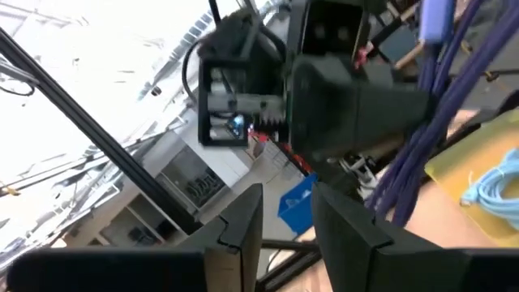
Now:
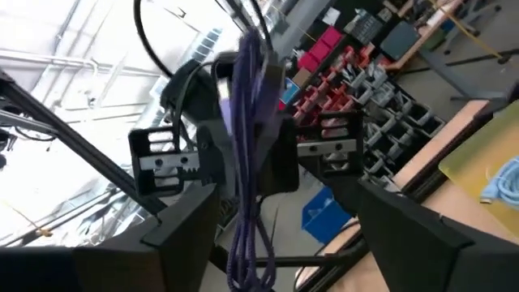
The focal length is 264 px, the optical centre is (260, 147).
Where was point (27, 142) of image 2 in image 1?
[3, 94]
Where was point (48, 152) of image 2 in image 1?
[24, 108]
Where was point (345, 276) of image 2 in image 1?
[317, 263]
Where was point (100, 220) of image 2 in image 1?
[72, 186]
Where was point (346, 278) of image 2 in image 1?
[319, 265]
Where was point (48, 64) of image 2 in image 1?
[31, 13]
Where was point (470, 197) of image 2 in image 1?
[449, 200]
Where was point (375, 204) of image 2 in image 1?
on the gripper
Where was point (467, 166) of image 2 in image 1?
[451, 170]
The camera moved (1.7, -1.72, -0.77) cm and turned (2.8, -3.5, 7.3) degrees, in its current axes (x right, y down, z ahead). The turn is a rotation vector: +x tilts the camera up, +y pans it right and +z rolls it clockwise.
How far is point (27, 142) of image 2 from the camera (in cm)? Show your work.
In image 1: (3, 94)
Lens distortion: small
With the camera's turn undone = (3, 94) rotated by (-2.8, 3.5, -7.3) degrees = (30, 140)
Disparity in x = 30 - 27 = 3 px, too small to triangulate
Estimated depth: about 272.5 cm
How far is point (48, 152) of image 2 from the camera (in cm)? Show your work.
In image 1: (24, 108)
Lens distortion: small
With the camera's turn undone = (24, 108) rotated by (-2.8, 3.5, -7.3) degrees = (50, 150)
Disparity in x = 50 - 48 = 2 px, too small to triangulate
Estimated depth: about 303.6 cm
